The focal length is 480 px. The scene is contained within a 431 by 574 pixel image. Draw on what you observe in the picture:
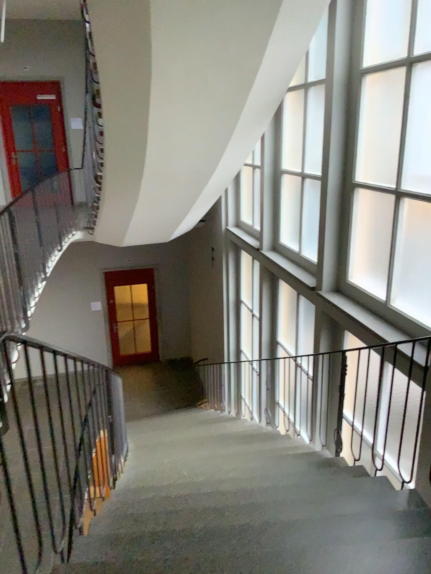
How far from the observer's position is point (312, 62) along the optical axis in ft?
12.3

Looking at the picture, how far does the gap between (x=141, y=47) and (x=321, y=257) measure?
222 centimetres

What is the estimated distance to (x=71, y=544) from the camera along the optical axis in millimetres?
1950

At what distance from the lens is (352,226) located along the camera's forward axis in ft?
13.4

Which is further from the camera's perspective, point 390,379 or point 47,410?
point 390,379

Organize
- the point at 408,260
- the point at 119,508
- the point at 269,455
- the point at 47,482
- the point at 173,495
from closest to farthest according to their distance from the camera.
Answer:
the point at 47,482
the point at 119,508
the point at 173,495
the point at 408,260
the point at 269,455

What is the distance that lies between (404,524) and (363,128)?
2.95m

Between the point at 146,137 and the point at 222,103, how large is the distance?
0.75 meters

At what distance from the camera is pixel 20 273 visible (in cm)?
378

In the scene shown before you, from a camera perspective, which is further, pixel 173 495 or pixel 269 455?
pixel 269 455

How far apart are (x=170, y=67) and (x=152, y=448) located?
3204 millimetres

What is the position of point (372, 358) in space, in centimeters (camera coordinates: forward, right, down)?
(285, 94, 47)

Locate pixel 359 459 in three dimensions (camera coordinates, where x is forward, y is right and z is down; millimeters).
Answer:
(3006, 910, 1127)

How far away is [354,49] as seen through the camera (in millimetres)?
3689

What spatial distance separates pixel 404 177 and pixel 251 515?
2.29 metres

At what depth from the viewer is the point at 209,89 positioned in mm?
3611

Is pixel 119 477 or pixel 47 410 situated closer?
pixel 47 410

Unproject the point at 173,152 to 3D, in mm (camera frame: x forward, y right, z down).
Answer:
(4531, -396, -1218)

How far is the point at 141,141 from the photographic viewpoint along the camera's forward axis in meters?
4.22

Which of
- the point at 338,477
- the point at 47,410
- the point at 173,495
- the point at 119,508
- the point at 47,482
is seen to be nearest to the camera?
the point at 47,410

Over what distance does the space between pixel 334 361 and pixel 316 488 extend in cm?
121

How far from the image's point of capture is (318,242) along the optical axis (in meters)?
4.17

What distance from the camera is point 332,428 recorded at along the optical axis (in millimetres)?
3564
